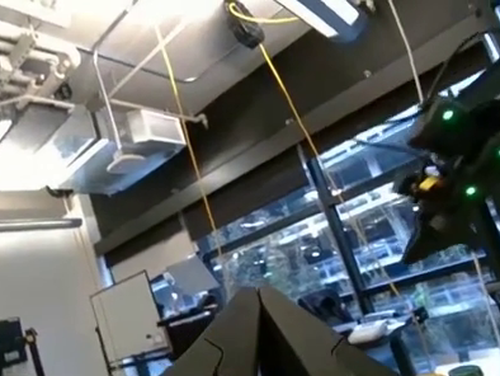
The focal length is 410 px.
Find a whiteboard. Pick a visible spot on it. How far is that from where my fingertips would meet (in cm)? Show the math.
Where the fingertips would meet: at (246, 304), depth: about 11.0 cm
Whiteboard: at (123, 305), depth: about 445.1 cm
Ahead = object depth - fingertip depth = 445.1 - 11.0 = 434.1 cm
Right of the fingertips: about -92.5 cm
Down from the fingertips: about 76.8 cm
Distance = sqrt(ahead^2 + right^2 + down^2) = sqrt(434.1^2 + (-92.5)^2 + 76.8^2) = 450.4 cm
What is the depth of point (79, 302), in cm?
467.7
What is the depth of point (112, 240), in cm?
484.5
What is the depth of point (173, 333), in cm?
266.3
